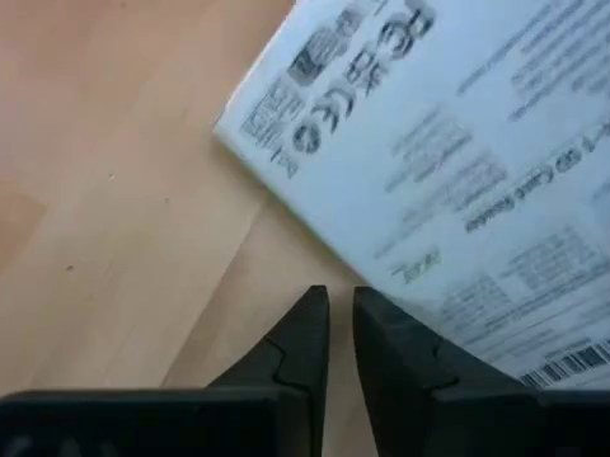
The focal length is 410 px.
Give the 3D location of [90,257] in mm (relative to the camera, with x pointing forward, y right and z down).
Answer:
(98, -51, 7)

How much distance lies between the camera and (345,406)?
108 mm

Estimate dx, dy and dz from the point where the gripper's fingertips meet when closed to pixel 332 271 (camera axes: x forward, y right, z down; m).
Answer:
(0.003, -0.003, -0.008)

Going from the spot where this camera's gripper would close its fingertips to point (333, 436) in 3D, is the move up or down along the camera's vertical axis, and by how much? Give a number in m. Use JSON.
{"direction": "down", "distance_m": 0.034}

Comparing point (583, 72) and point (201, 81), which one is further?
point (201, 81)

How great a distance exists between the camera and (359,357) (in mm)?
95

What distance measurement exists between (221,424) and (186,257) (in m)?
0.073

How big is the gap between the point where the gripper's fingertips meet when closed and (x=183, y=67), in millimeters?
77

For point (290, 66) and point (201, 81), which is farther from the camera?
point (201, 81)

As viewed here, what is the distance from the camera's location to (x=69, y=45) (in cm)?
10.4

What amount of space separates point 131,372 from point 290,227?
53 millimetres

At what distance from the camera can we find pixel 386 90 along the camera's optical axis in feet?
0.284

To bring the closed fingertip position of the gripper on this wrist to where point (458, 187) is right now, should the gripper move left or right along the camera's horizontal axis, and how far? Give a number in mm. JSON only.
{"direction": "right", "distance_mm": 23}

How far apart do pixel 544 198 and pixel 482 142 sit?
0.68 inches

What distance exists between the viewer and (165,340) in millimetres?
99

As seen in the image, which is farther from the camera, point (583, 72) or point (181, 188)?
point (181, 188)

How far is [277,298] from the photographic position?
0.353ft

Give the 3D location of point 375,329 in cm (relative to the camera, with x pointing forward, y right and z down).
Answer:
(8.1, 1.4, 2.0)

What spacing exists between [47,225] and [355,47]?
0.265 ft

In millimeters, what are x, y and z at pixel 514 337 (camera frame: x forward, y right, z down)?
(107, 55, 28)

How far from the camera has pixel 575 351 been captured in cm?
10.5

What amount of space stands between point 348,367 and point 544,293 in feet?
0.173

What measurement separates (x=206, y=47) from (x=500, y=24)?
7.5cm

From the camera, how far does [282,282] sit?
109mm

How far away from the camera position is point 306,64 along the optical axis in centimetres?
9.0
